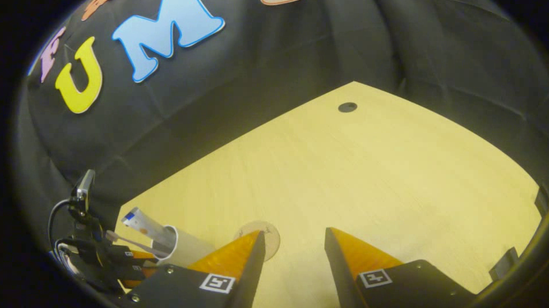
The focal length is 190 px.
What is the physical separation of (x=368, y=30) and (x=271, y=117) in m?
0.501

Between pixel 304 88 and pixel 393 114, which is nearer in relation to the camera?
pixel 393 114

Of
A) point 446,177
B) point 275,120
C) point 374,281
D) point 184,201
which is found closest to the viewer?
point 374,281

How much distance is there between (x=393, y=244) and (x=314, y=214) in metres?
0.131

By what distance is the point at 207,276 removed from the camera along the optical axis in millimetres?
70

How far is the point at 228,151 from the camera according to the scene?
571 millimetres

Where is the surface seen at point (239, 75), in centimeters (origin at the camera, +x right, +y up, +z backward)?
(-10.5, 26.7, -52.0)

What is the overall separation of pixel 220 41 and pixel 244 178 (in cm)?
43.7

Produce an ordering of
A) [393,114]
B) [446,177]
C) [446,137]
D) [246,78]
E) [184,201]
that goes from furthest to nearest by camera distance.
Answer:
[246,78], [184,201], [393,114], [446,137], [446,177]

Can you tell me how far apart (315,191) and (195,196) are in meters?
0.316

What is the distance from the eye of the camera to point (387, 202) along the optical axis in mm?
226

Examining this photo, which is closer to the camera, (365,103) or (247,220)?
(247,220)

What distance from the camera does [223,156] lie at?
0.559m

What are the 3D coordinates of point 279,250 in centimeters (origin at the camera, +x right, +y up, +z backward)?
(0.6, -15.9, -24.3)

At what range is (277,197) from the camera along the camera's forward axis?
333 mm

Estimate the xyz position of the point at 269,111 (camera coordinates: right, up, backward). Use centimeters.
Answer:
(-1.8, 16.0, -61.2)

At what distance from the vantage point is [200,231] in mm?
343

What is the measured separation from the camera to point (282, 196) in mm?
330

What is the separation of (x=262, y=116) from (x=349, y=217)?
1.548 feet

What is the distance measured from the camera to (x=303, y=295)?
0.168 meters

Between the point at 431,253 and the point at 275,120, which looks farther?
the point at 275,120

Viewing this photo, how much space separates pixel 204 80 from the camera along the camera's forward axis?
1.662 ft

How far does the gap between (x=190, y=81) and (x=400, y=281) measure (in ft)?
2.081
